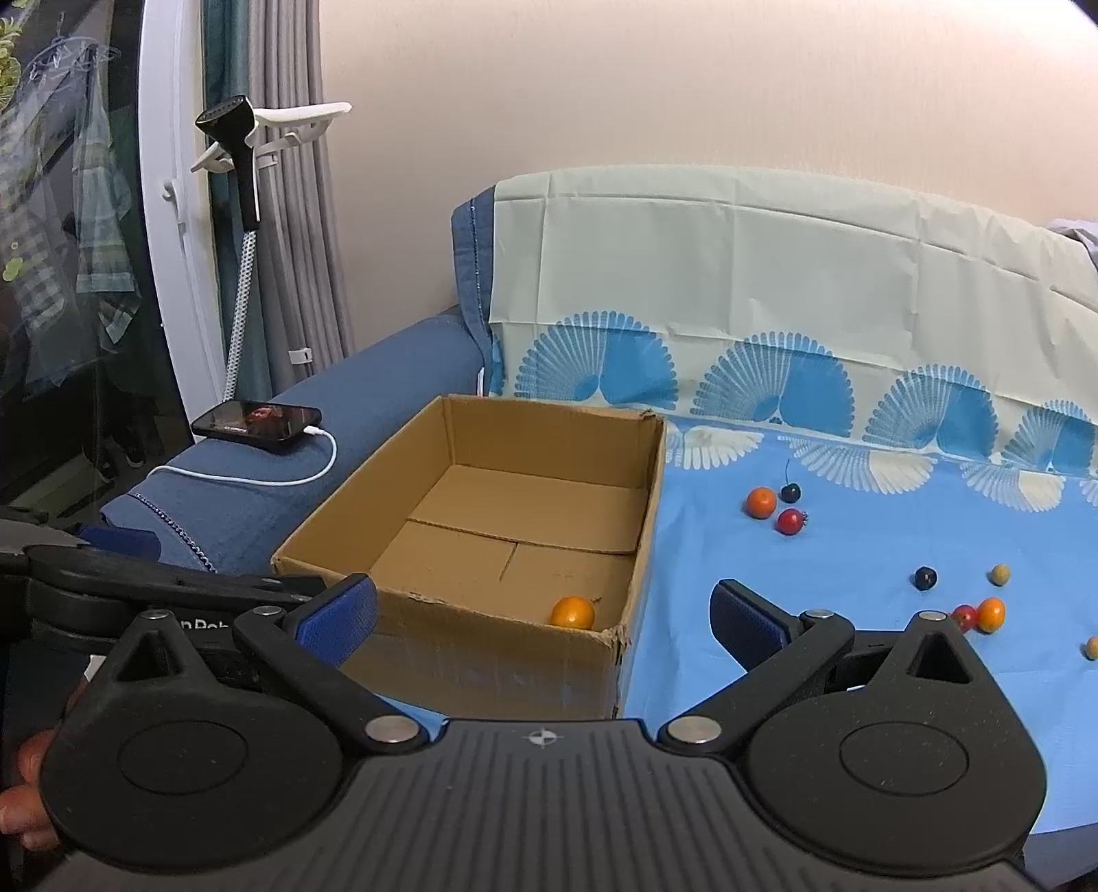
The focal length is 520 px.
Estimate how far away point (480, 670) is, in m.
0.343
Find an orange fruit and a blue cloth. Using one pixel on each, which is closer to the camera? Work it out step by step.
Orange fruit: at (569, 611), depth ≈ 40.9 cm
Blue cloth: at (364, 398), depth ≈ 61.1 cm
Comparison: 40.9 < 61.1
Answer: orange fruit
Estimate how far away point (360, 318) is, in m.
1.185
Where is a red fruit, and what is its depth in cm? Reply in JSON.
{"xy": [790, 521], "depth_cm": 55.9}
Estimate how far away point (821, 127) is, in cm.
68.3
